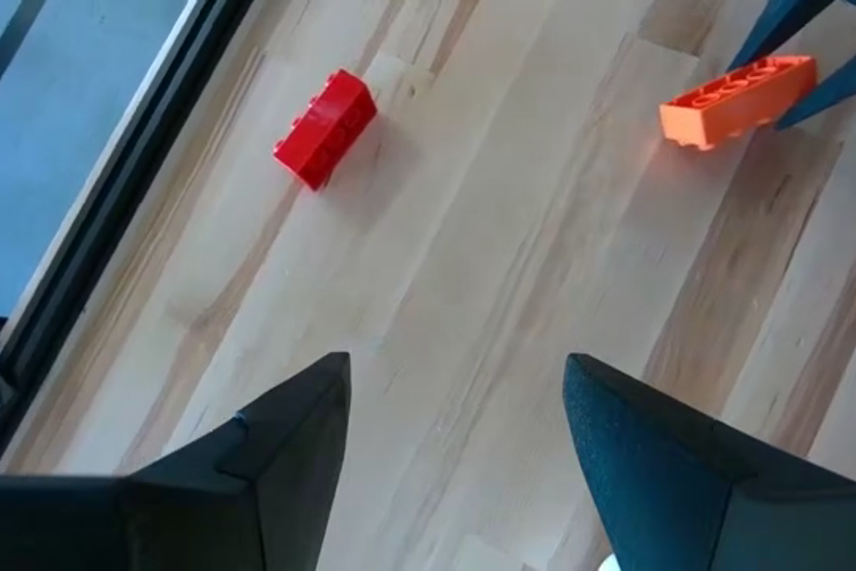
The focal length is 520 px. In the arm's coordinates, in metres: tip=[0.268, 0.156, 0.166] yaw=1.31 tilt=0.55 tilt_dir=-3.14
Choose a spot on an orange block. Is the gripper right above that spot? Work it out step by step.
Orange block: at (744, 100)
Spot straight below the gripper: (489, 382)
Error right in the picture ≈ 0.129 m
Error up in the picture ≈ 0.135 m
Picture right, in the arm's axes = (cos(yaw), sin(yaw)) = (cos(1.31), sin(1.31)) = (0.258, 0.966)
Picture up, in the arm's axes = (-sin(yaw), cos(yaw)) = (-0.966, 0.258)
Move = error right × picture right + error up × picture up = 0.129 × (0.258, 0.966) + 0.135 × (-0.966, 0.258) = (-0.097, 0.159) m
Target = tip + move = (0.268, 0.156) + (-0.097, 0.159) = (0.171, 0.315) m
Distance to move = √((-0.097)² + 0.159²) = 0.186 m
Lined up (within 0.02 m)? 0.186 ≥ 0.02, so no
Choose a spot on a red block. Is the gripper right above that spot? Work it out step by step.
Red block: at (340, 113)
Spot straight below the gripper: (489, 382)
Error right in the picture ≈ -0.077 m
Error up in the picture ≈ 0.146 m
Picture right, in the arm's axes = (cos(yaw), sin(yaw)) = (cos(1.31), sin(1.31)) = (0.258, 0.966)
Picture up, in the arm's axes = (-sin(yaw), cos(yaw)) = (-0.966, 0.258)
Move = error right × picture right + error up × picture up = -0.077 × (0.258, 0.966) + 0.146 × (-0.966, 0.258) = (-0.161, -0.037) m
Target = tip + move = (0.268, 0.156) + (-0.161, -0.037) = (0.107, 0.119) m
Distance to move = √((-0.161)² + (-0.037)²) = 0.165 m
Lined up (within 0.02 m)? 0.165 ≥ 0.02, so no
